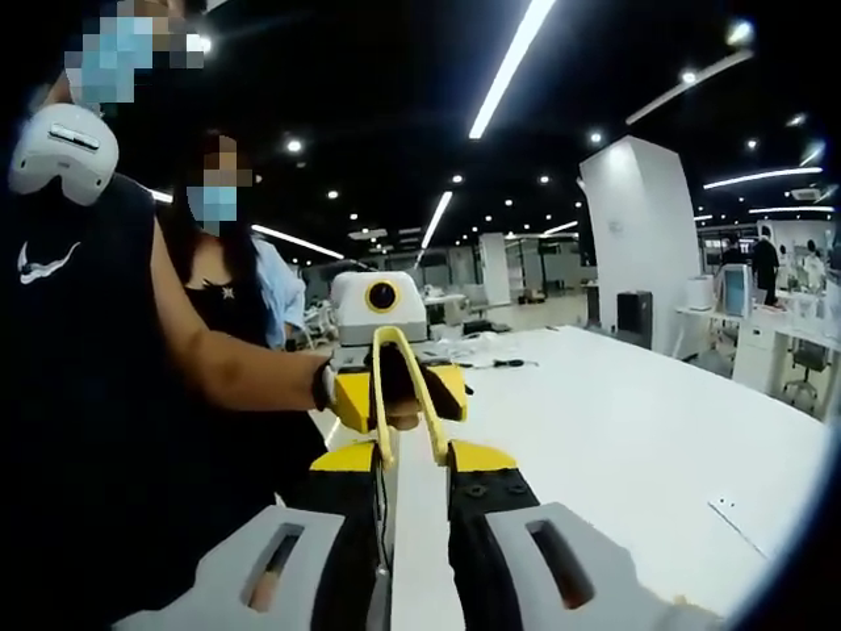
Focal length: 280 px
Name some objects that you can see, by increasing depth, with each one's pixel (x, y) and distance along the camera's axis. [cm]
black computer case: [635, 309], 206.1 cm
office chair: [476, 295], 557.6 cm

